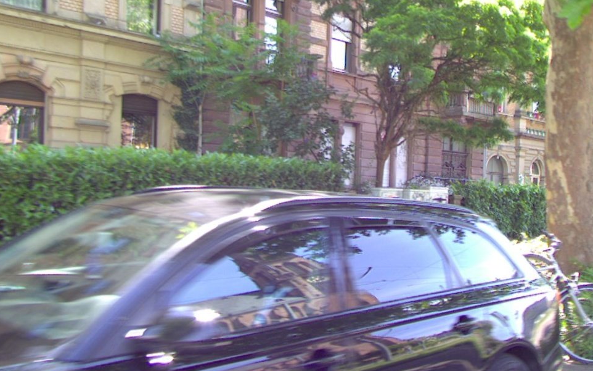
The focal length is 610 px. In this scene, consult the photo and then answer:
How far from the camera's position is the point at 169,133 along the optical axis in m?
17.0

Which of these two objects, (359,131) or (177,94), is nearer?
(177,94)

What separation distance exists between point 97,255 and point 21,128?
17.5 m

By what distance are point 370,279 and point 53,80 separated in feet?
40.8

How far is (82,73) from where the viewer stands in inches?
599

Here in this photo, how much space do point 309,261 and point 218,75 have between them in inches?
436

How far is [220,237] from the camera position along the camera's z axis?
2261 millimetres

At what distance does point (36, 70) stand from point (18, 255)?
42.2ft

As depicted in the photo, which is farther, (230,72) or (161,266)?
(230,72)

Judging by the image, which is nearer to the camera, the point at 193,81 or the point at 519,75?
the point at 519,75

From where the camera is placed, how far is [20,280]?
3.12 meters

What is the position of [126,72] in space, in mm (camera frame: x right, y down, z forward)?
(-4442, -2811, 15997)

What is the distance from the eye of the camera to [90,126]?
15259mm

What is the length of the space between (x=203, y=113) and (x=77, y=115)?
3580 mm

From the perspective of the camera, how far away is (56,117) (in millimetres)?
14839

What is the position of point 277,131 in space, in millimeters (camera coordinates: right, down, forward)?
(-402, -1103, 13076)

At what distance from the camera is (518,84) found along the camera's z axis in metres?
15.2

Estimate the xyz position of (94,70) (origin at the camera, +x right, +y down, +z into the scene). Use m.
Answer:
(-5.04, -2.77, 15.35)

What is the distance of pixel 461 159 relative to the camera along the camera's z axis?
2653 cm

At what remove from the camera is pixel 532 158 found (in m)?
30.0

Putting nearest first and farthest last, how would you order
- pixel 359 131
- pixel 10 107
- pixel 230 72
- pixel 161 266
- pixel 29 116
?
pixel 161 266, pixel 230 72, pixel 10 107, pixel 29 116, pixel 359 131

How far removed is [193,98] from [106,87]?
95.2 inches

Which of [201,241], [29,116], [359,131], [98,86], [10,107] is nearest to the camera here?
[201,241]
